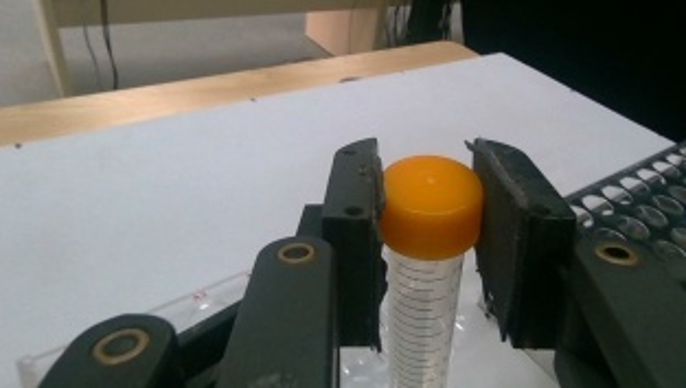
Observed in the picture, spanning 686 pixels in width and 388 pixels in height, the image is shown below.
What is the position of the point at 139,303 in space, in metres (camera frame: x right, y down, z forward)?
(-0.116, 0.063, 0.283)

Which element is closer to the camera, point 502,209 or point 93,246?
point 502,209

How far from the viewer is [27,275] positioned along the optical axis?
291 millimetres

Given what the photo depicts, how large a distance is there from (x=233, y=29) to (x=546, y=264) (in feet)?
8.158

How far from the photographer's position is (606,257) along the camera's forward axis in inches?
2.72

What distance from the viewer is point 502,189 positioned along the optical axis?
85 millimetres

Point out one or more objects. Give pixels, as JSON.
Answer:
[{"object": "orange-capped clear tube", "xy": [432, 209]}]

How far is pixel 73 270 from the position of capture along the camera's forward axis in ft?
0.973

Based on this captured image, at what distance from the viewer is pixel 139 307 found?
0.920ft

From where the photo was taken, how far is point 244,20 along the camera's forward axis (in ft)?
8.088

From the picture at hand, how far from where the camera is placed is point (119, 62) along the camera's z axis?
1905 millimetres

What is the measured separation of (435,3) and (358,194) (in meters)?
1.642

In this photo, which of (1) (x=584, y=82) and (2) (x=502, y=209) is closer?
(2) (x=502, y=209)

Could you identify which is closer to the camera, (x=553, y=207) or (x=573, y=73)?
(x=553, y=207)

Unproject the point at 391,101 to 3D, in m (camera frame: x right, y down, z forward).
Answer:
(0.053, -0.101, 0.514)

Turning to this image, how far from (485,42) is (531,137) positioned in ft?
3.741

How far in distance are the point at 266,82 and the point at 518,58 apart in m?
1.095

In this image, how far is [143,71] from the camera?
1.880 meters
